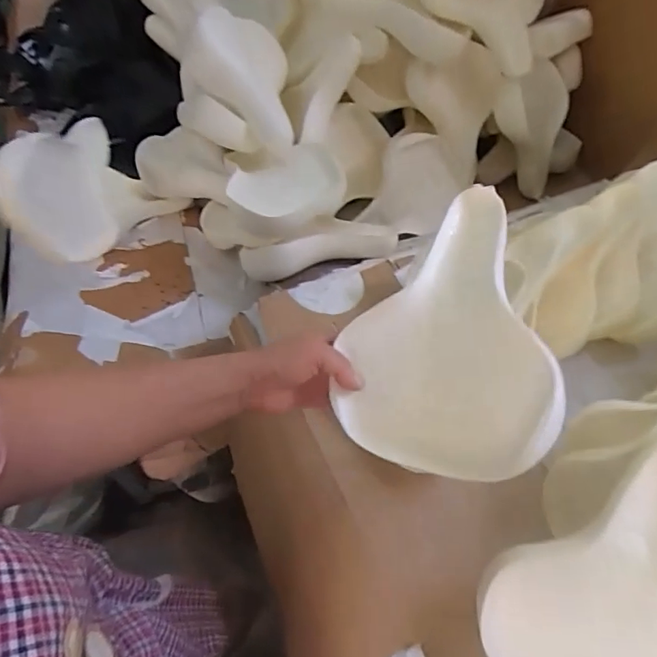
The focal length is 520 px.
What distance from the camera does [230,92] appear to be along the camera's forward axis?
0.852 meters

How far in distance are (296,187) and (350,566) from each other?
1.755 ft

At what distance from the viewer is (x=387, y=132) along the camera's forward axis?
102.7 centimetres

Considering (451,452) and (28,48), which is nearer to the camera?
(451,452)

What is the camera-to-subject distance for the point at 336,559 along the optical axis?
2.075ft

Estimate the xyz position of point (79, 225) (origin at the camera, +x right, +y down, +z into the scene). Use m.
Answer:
(-0.380, -0.157, 0.800)

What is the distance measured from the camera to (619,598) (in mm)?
462

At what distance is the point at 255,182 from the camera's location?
0.840 m

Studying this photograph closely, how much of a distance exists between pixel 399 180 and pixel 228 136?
0.982 feet

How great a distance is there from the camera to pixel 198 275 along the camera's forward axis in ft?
3.038

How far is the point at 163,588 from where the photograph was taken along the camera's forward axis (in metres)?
0.565

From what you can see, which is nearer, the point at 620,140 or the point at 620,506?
the point at 620,506

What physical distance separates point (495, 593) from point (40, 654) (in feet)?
1.262

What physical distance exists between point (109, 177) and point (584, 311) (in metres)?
0.848

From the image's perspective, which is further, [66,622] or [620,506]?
[620,506]

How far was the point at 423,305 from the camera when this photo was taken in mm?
454

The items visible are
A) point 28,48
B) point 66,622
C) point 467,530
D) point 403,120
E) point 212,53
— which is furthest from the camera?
point 28,48

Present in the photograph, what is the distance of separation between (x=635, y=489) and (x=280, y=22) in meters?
0.995

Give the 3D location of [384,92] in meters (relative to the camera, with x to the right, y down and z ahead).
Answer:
(0.104, -0.436, 0.970)

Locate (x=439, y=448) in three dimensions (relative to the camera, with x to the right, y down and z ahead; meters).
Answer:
(0.093, 0.100, 0.438)

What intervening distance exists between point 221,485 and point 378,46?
39.05 inches

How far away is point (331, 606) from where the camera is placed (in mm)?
618

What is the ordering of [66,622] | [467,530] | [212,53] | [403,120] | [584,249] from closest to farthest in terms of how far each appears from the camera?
[66,622]
[467,530]
[584,249]
[212,53]
[403,120]
